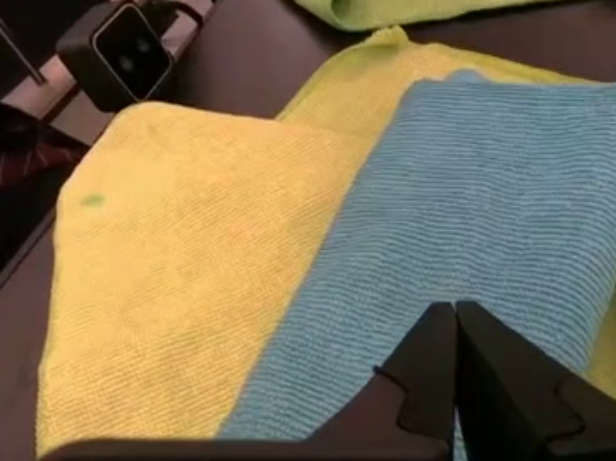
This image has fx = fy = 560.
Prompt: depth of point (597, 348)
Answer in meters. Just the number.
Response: 0.149

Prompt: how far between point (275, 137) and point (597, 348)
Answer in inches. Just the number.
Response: 6.6

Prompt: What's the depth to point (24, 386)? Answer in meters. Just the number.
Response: 0.227

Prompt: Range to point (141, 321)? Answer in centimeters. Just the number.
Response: 21.9

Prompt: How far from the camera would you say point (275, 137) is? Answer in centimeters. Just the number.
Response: 26.3

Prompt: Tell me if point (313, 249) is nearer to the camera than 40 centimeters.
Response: Yes

